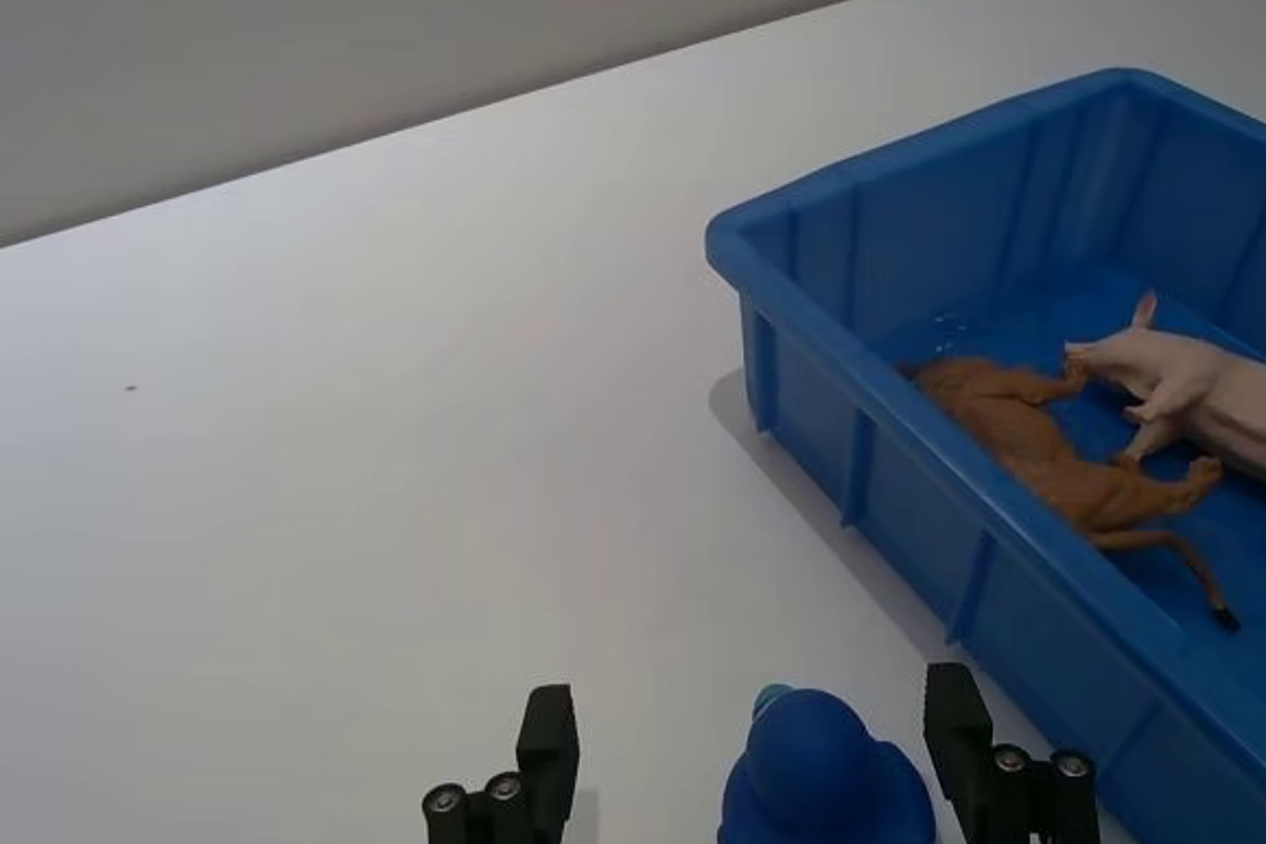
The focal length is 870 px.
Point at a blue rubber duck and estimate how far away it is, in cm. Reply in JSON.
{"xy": [825, 799], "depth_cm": 15.8}
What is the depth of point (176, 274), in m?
0.347
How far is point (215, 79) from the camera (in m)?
0.391
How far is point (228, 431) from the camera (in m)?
0.288
